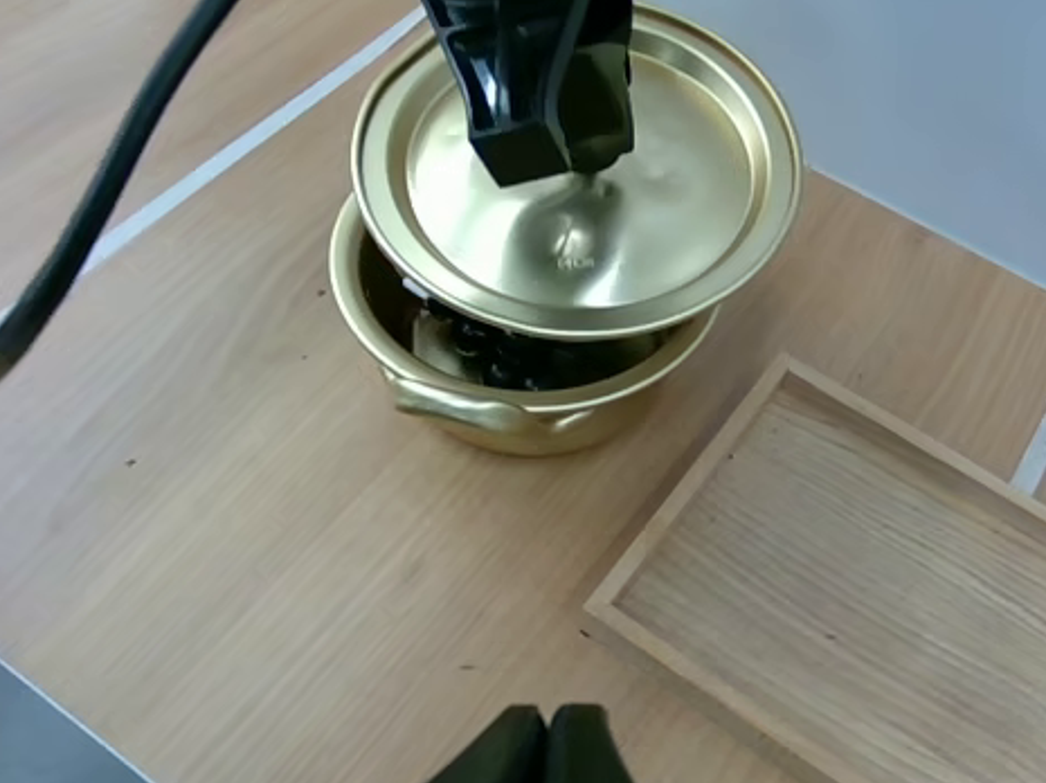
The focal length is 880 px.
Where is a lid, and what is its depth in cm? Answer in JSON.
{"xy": [628, 248], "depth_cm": 32.1}
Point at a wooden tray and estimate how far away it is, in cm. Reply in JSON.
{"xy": [1042, 718], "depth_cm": 35.7}
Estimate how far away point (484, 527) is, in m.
0.38
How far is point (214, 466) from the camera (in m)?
0.39
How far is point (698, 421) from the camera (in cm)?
42.0
